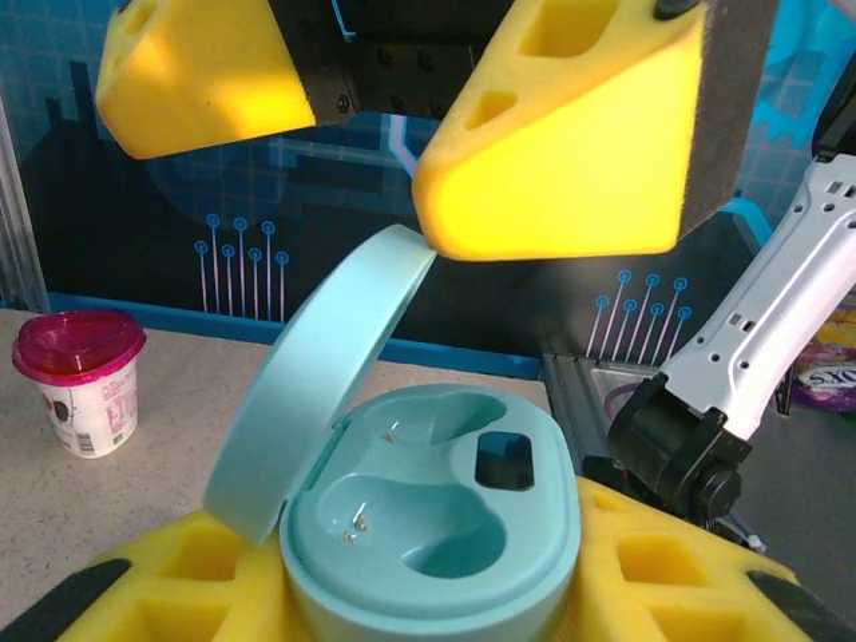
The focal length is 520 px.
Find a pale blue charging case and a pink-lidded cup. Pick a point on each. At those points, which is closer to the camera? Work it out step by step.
Pale blue charging case: pixel (430, 520), depth ≈ 7.2 cm
Pink-lidded cup: pixel (78, 355), depth ≈ 40.9 cm
Comparison: 7.2 < 40.9
Closer: pale blue charging case
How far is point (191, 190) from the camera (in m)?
0.656
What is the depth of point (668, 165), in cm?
6.7
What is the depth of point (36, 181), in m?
0.663
